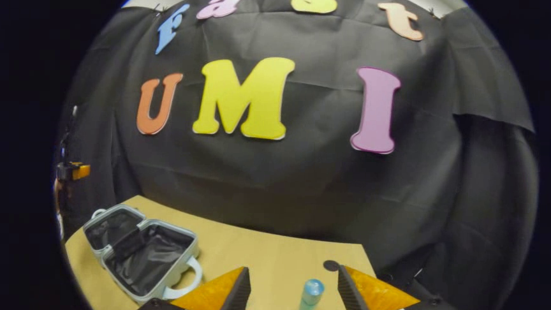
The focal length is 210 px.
> Length of the straight line joining the wooden table at (268,254) and point (289,138)?
[1] 10.4 in [2] 16.3 in [3] 6.7 in
2
> Length of the straight line joining point (453,94) and the upright blue-capped bottle at (308,302)?
[1] 75.7 in [2] 35.9 in [3] 8.1 in [4] 17.0 in
2
> Length of the straight line joining point (229,194) and point (257,177)?
[1] 5.2 in [2] 1.1 in [3] 2.4 in [4] 11.3 in
1
> Length of the straight line joining point (312,239) and point (455,225)?
[1] 36.4 in [2] 16.5 in [3] 24.5 in [4] 11.1 in
3
> What's the range from the camera to point (455,225)?
[1] 20.6 in [2] 5.0 in [3] 2.4 in [4] 10.1 in
1
> Identify whichever of the upright blue-capped bottle at (308,302) and the wooden table at (268,254) lies farther from the camera.
[1] the wooden table [2] the upright blue-capped bottle
1
> What depth does the camera see point (257,177) at?
[1] 40.6 in [2] 26.2 in [3] 97.1 in [4] 62.8 in
2
> How far back from the lens is point (453,94)?
[1] 2.0 in [2] 9.5 in [3] 4.3 in [4] 20.7 in
4
